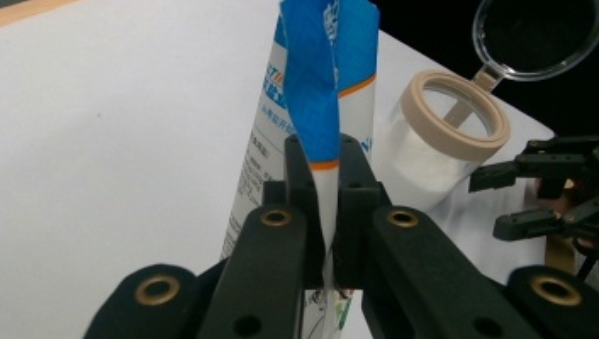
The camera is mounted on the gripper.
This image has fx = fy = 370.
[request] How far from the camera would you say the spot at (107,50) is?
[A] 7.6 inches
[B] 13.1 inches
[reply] [B]
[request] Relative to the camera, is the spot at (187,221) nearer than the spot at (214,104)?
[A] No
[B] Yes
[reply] [B]
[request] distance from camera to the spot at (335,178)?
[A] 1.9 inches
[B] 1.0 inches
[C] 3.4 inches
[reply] [C]
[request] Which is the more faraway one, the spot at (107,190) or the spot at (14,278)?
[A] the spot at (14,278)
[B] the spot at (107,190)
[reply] [B]
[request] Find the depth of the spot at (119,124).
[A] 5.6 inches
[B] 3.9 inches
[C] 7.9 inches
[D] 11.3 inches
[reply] [D]
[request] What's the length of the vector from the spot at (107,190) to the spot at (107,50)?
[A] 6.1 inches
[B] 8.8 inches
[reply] [A]
